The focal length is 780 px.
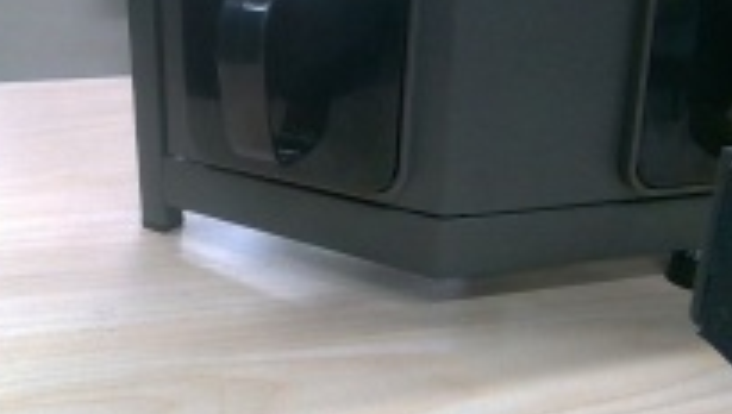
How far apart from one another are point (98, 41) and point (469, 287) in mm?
1473

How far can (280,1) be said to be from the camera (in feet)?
0.623

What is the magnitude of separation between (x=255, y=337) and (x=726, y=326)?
0.436 ft

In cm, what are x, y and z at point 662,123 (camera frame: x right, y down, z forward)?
(8.1, -2.4, 22.9)

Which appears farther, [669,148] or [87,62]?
[87,62]

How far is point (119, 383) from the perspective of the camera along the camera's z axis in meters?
0.185

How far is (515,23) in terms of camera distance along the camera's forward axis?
0.655ft

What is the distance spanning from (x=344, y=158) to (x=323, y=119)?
1.2 centimetres

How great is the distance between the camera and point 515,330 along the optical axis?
8.80 inches

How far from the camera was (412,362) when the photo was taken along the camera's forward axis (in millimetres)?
205

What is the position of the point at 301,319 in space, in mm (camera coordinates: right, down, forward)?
(-19, 31, 220)

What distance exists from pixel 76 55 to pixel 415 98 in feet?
4.918

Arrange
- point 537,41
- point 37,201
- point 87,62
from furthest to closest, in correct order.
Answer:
point 87,62
point 37,201
point 537,41

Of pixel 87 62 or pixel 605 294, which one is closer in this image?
pixel 605 294

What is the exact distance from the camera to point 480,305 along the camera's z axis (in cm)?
23.6

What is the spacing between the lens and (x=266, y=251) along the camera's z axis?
25.7cm

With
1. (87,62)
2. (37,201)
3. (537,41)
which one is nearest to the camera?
(537,41)

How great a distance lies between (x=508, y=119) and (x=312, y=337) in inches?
3.04

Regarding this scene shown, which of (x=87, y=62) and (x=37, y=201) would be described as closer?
(x=37, y=201)

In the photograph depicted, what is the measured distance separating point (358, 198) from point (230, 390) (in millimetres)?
66

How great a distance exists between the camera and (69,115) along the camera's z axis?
0.390 metres

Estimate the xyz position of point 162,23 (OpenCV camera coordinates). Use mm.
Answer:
(-62, -56, 229)

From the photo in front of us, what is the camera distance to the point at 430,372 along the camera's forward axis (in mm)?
202
